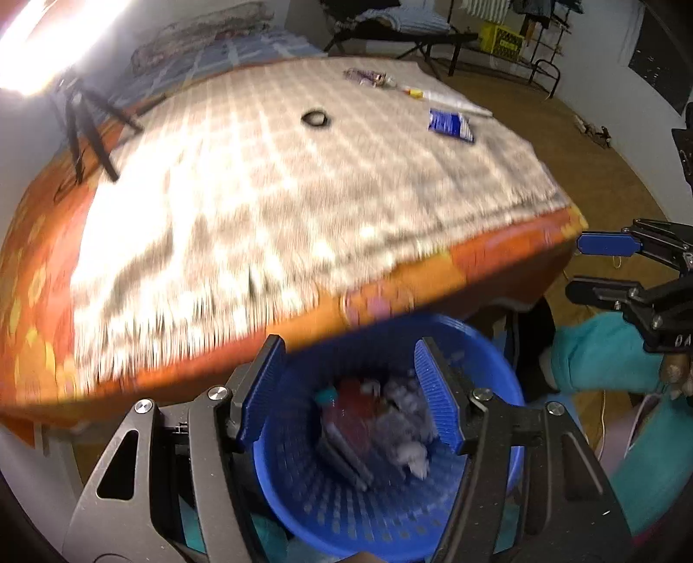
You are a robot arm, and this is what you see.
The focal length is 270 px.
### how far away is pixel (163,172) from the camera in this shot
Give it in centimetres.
24 cm

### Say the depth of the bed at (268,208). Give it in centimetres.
22 cm

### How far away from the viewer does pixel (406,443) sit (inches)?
13 in

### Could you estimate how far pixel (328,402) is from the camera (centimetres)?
33 cm

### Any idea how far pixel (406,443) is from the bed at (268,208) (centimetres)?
37 cm

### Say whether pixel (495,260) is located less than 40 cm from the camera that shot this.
yes

